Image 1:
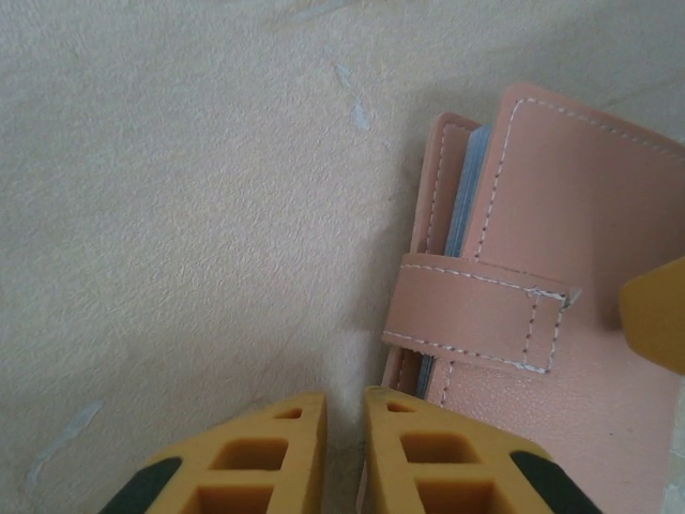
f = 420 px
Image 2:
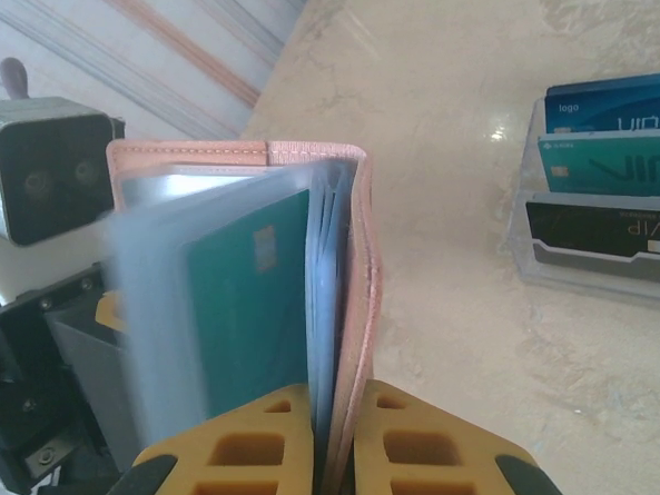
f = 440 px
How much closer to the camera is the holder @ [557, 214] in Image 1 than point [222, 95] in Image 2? 26.3 in
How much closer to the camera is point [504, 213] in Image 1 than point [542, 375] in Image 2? 8.2 in
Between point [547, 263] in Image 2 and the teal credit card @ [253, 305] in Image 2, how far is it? ~10.7 in
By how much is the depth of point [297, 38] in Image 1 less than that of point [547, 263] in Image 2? 8.0 in
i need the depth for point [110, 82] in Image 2 ~25.6 in
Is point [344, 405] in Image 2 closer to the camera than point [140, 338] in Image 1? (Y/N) Y
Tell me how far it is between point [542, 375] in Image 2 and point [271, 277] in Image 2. ~10.4 in
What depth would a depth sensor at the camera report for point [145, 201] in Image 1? ~3.7 in
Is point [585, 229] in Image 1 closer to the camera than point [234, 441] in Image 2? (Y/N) N
